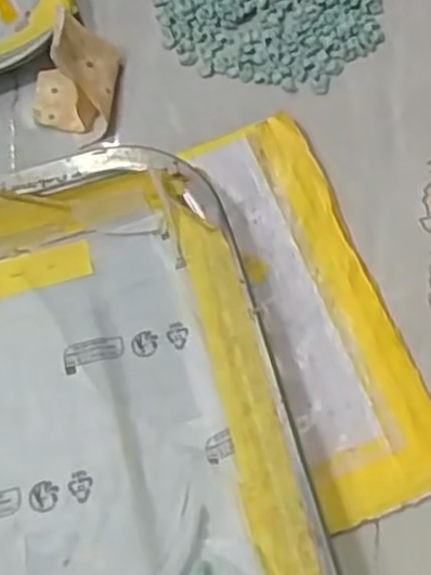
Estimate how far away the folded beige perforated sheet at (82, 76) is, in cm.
34.0
